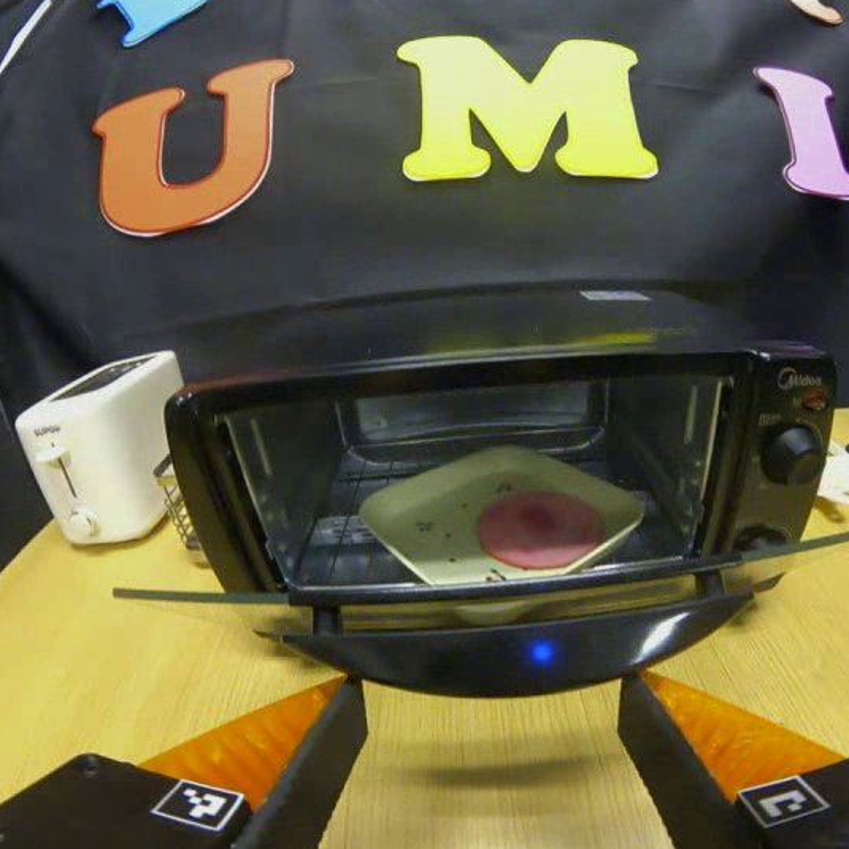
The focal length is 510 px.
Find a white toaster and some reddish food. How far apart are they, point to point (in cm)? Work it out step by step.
White toaster: at (92, 427), depth ≈ 30.5 cm
Reddish food: at (537, 527), depth ≈ 28.3 cm
Offset across the image ≈ 35.2 cm
Depth offset = 30.5 − 28.3 = 2.2 cm
Straight-line distance = √(offset across the image² + depth offset²) = √(35.2² + 2.2²) = 35.3 cm
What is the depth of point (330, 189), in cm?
48.0
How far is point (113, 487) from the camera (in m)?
0.333
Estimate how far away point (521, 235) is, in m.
0.542
